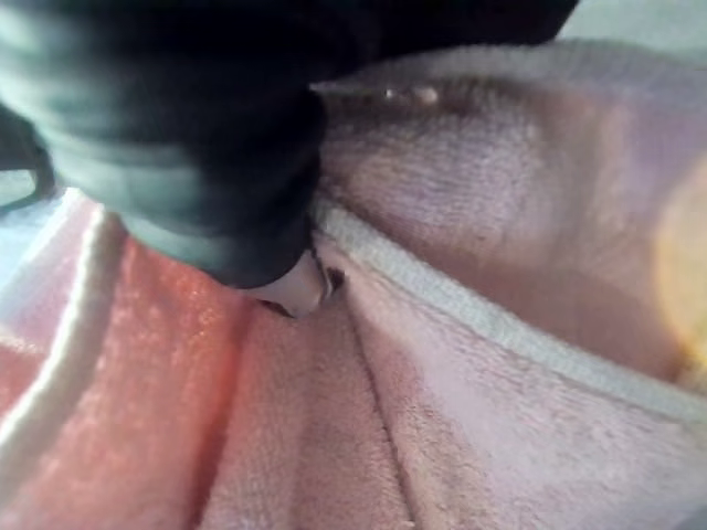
**Question:** Is the spot at pixel column 103, row 459 further away from the camera than the spot at pixel column 21, row 81? Reply YES or NO.
**Answer:** YES

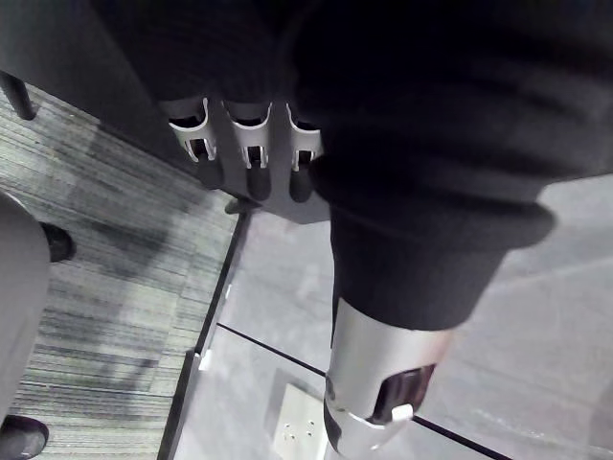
**Question:** Is the spot at pixel column 176, row 228 further away from the camera than the spot at pixel column 46, row 338? Reply YES or NO.
**Answer:** YES

